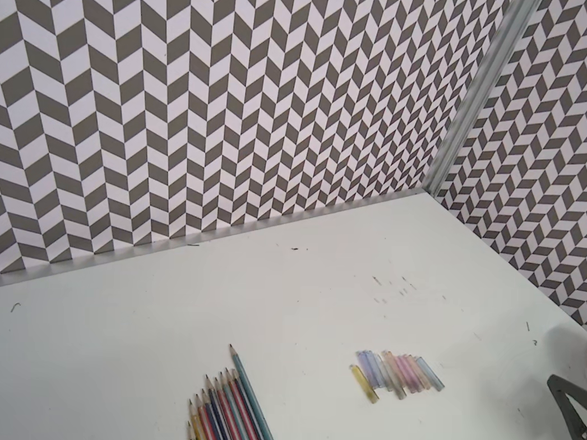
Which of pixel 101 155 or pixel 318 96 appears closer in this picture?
pixel 101 155

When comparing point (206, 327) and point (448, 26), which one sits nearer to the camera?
point (206, 327)

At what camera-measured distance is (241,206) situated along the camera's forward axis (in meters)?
0.615

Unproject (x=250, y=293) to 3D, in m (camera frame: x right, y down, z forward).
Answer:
(-0.057, 0.100, 0.514)

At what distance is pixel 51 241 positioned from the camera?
1.502ft

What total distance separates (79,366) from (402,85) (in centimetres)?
62.0

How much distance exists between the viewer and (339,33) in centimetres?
54.2

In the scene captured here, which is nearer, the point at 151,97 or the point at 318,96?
the point at 151,97

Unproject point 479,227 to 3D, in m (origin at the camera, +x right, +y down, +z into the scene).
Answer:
(0.415, 0.020, 0.841)

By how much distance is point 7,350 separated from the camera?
379 mm

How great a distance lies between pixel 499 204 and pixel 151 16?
71.6 centimetres

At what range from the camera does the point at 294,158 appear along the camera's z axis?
626 millimetres

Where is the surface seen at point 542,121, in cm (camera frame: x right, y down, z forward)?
(45.8, -16.4, 71.7)

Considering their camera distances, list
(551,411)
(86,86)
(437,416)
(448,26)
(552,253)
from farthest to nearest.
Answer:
(552,253) → (448,26) → (551,411) → (437,416) → (86,86)

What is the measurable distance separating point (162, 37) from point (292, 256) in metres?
0.322

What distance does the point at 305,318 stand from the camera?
19.89 inches

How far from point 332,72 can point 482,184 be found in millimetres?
445

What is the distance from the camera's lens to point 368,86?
0.628 meters

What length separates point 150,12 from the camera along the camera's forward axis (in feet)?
1.303

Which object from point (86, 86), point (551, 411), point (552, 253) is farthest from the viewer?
point (552, 253)

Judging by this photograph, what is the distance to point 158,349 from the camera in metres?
0.417

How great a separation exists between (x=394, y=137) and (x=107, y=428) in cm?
65.1

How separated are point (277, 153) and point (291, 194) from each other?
0.091 meters
